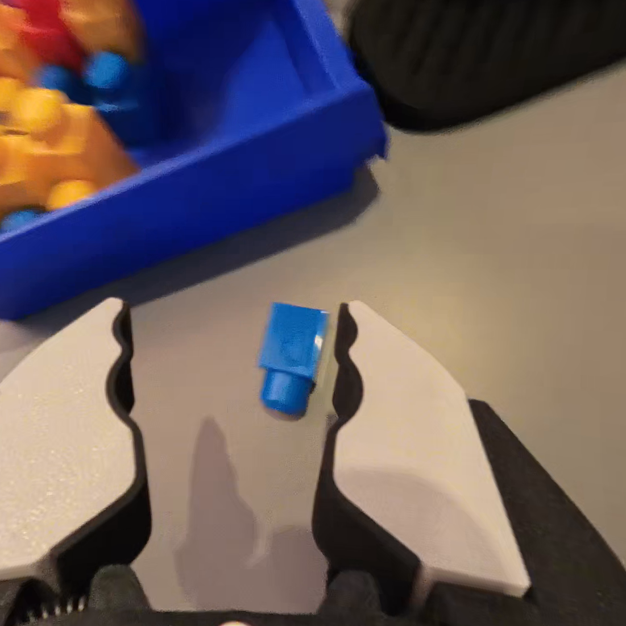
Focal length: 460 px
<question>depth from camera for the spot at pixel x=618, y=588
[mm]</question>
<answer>That's 66 mm.</answer>
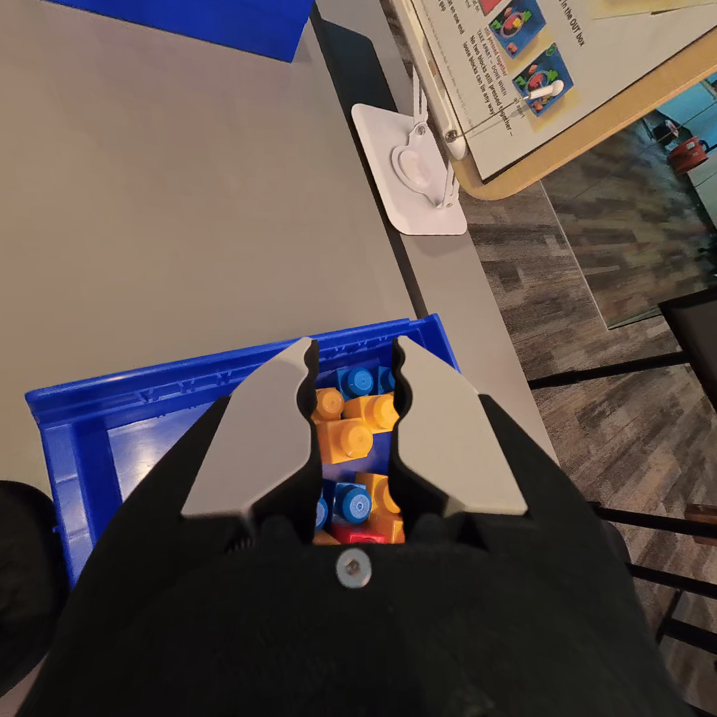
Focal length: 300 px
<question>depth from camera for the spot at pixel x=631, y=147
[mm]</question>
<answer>That's 3965 mm.</answer>
